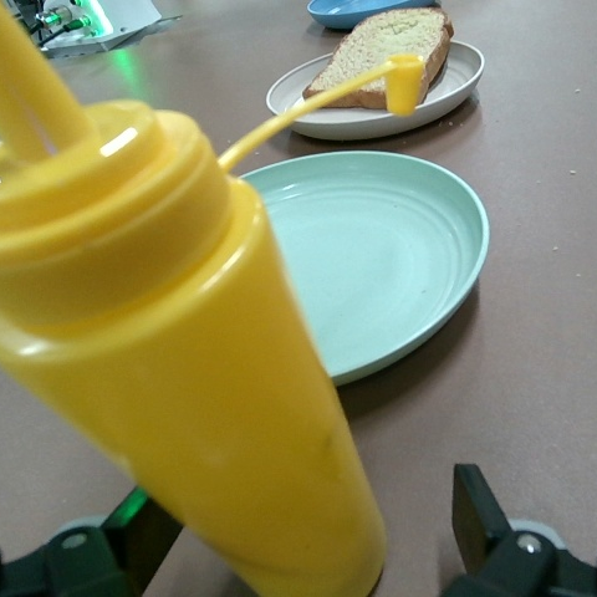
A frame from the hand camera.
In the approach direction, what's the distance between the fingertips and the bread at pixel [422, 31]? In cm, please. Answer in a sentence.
Along the tool axis, the bread at pixel [422, 31] sits beyond the tool tip by 32.8 centimetres.
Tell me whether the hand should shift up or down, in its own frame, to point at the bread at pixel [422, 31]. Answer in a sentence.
In the gripper frame, the vertical direction toward the bread at pixel [422, 31] is up.
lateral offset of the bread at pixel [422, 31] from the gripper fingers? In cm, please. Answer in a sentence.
The left/right gap between the gripper fingers and the bread at pixel [422, 31] measures 7.8 centimetres right.
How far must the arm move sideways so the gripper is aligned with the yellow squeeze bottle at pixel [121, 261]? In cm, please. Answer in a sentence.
The off-center distance of the yellow squeeze bottle at pixel [121, 261] from the gripper centerline is 1.8 centimetres left.
